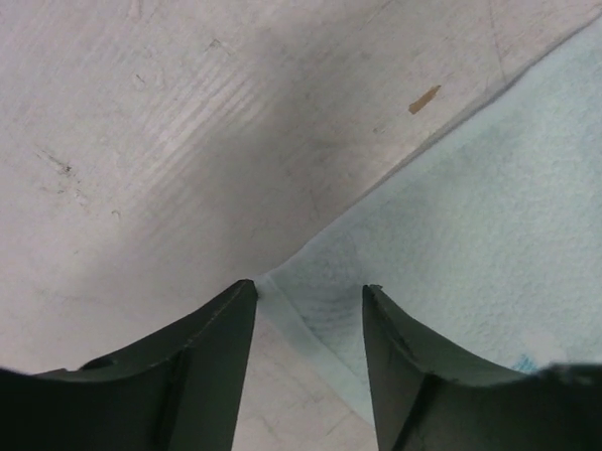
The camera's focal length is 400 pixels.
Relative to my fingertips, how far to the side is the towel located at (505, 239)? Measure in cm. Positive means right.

+7.7

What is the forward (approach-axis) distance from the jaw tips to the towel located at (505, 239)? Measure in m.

0.020

